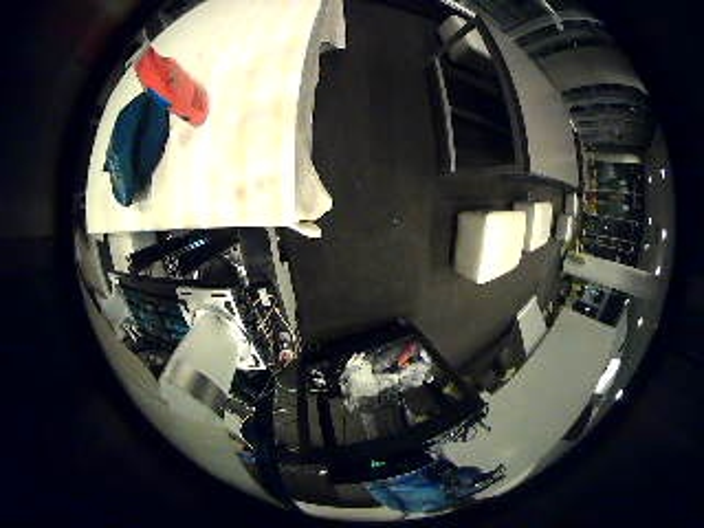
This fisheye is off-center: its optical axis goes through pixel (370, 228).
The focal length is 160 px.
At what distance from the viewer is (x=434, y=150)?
106.9 cm

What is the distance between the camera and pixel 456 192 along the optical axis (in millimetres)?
1156

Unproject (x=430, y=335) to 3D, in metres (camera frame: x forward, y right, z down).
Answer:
(1.207, 0.485, 1.012)

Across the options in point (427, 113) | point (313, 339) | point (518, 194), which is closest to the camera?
point (313, 339)

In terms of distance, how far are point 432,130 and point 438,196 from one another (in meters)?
0.472

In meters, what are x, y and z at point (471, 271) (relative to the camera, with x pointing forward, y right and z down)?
(1.017, 0.677, 0.368)

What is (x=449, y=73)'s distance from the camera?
3.470ft

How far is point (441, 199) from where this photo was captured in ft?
3.646

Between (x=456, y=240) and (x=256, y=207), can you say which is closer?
(x=256, y=207)

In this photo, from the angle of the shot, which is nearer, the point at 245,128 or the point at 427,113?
the point at 245,128

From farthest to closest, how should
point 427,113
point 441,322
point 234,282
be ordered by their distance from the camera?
point 441,322
point 427,113
point 234,282

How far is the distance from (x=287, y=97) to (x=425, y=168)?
3.161 ft

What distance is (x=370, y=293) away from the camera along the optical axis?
984 mm

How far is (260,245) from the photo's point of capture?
0.517 metres

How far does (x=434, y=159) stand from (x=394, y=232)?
0.572 meters

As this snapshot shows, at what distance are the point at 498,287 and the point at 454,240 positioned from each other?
3.420ft

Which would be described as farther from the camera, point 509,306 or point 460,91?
point 509,306

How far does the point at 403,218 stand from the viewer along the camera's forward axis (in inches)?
40.19

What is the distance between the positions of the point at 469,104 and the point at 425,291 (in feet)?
5.257

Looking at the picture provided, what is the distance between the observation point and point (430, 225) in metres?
1.092

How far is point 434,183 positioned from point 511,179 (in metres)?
1.142

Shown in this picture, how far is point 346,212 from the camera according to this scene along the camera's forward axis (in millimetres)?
901

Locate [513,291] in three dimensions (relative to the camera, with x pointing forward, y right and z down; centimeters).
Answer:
(168.2, 187.2, 97.9)
